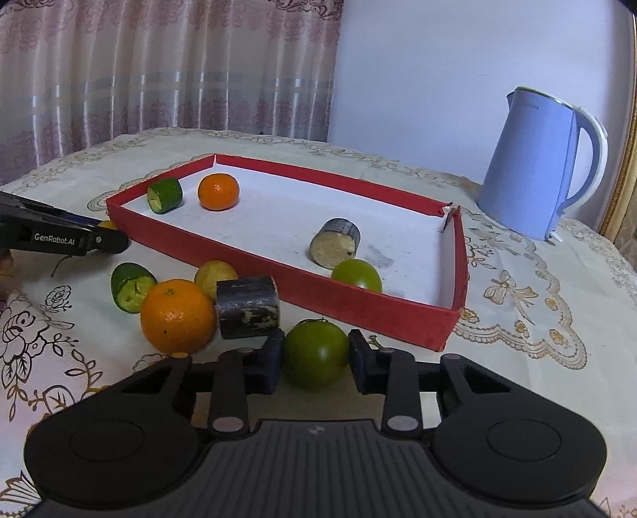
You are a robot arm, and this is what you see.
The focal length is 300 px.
need width of the dark stub
(Unit: mm) Answer: It's about 32 mm across.
Determine whether the dark stub or the green tomato-like fruit is closer to the camera. Answer: The green tomato-like fruit is in front.
What distance separates the blue kettle from the camera, in mm? Answer: Around 326 mm.
